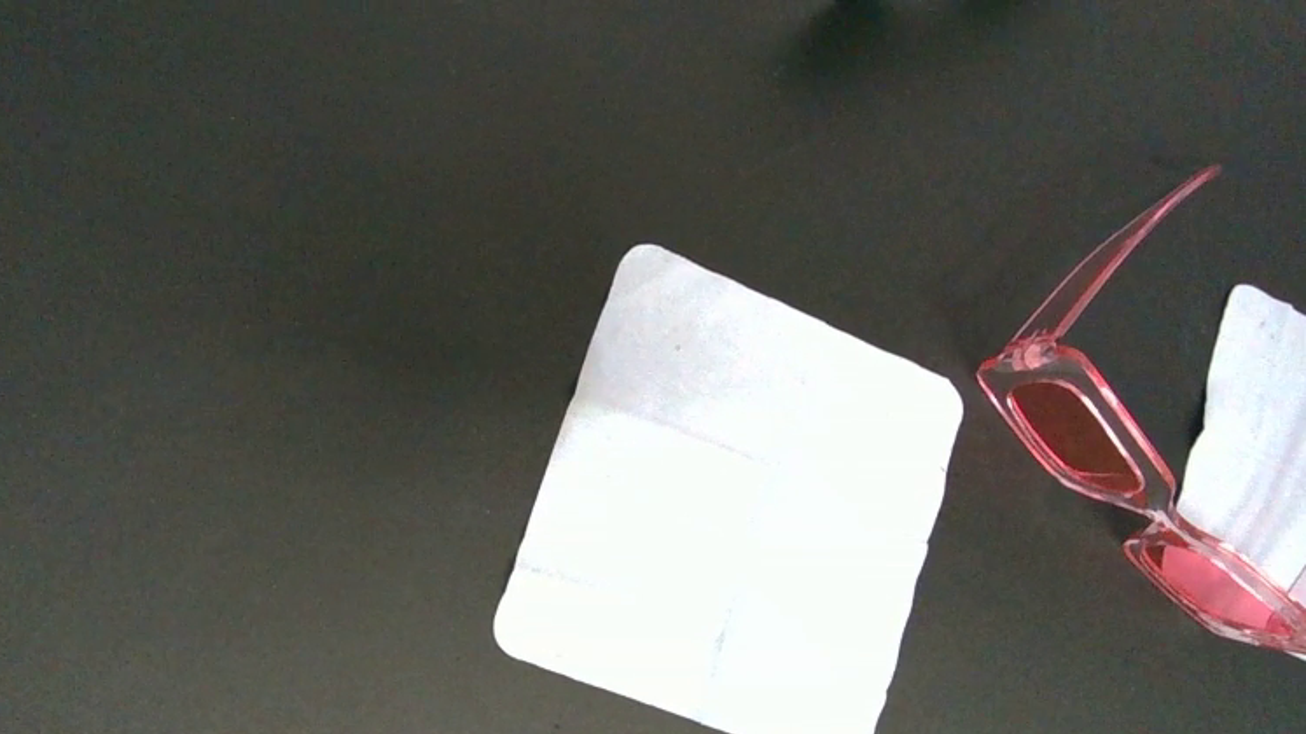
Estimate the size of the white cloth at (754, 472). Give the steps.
Actual size ≈ 13.8 cm
Edges: (671, 712), (809, 318)
Apparent size = √((809 − 671)² + (712 − 318)²) = 417 px
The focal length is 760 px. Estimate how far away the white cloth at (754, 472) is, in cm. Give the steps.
Distance from the camera = focal length × actual size ÷ apparent size = 760 × 13.8 ÷ 417 = 25.2 cm
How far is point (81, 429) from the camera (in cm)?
20.9
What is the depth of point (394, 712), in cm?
22.0
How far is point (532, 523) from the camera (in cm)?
23.3
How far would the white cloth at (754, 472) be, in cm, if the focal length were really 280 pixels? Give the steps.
Distance from the camera = focal length × actual size ÷ apparent size = 280 × 13.8 ÷ 417 = 9.3 cm
